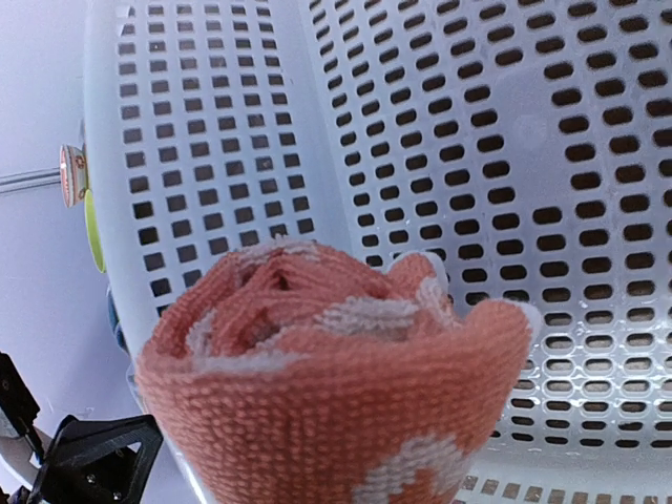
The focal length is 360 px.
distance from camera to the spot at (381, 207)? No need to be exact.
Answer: Depth: 6 inches.
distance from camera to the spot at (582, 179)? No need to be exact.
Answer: Depth: 4 inches.
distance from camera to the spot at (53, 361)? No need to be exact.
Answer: Depth: 21 inches.
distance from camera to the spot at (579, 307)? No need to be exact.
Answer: Depth: 4 inches.
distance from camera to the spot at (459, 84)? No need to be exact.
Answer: Depth: 5 inches.
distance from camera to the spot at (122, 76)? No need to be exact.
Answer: Depth: 5 inches.
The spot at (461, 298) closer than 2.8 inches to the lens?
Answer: No.
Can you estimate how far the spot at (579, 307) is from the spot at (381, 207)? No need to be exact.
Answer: Roughly 4 inches.
